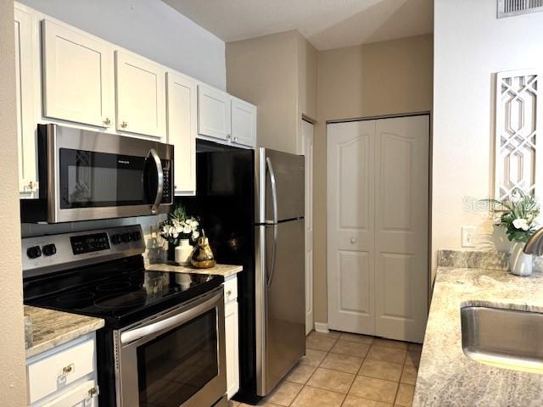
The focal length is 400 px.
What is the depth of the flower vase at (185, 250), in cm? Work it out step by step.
Endpoints: (183, 239), (183, 265)
True span ≈ 16.7 cm
Span in the image = 265 − 239 = 26 px
Distance = focal length × true span / span in the image = 400 × 16.7 / 26 = 256.9 cm
